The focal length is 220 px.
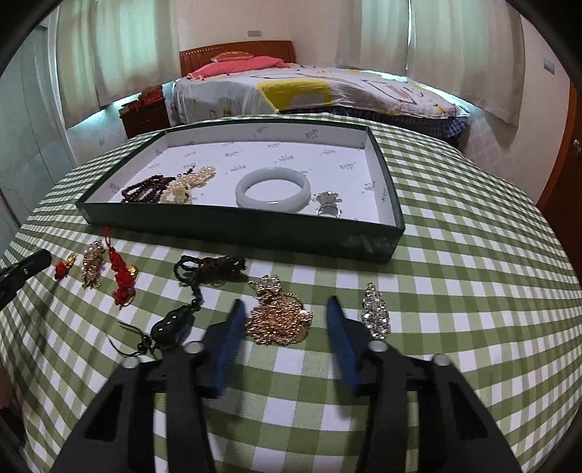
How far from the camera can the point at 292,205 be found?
18.4cm

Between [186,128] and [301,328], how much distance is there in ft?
1.157

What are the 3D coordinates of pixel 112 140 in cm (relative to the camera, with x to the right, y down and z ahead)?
(-189.1, -120.0, 167.8)

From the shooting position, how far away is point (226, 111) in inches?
25.05

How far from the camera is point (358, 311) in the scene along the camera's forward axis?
4.96 inches

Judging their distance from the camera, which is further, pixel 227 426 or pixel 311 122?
pixel 311 122

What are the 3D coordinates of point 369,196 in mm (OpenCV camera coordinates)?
(82, -52, 200)

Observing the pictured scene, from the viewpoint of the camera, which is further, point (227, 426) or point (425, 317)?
point (425, 317)

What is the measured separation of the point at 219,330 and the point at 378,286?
4.07 inches

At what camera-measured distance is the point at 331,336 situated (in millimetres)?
106

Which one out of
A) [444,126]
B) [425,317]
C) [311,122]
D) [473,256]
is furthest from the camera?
[444,126]

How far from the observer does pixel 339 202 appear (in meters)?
0.194

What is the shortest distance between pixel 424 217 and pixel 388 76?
6.036ft

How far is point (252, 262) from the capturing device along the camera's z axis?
0.154 meters

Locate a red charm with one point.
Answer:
[63, 268]

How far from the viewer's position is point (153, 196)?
0.701 ft

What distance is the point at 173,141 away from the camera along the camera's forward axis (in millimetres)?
319

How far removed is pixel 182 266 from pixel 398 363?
0.462 ft
